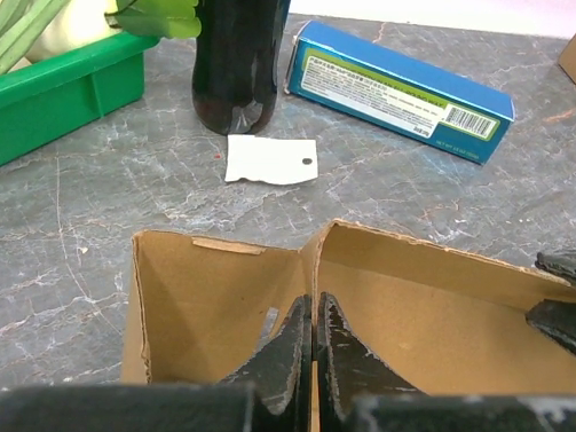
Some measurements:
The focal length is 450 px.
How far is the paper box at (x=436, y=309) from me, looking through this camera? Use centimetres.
Looks like 18.8 centimetres.
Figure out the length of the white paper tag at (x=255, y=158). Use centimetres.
It's 6.6 centimetres long.
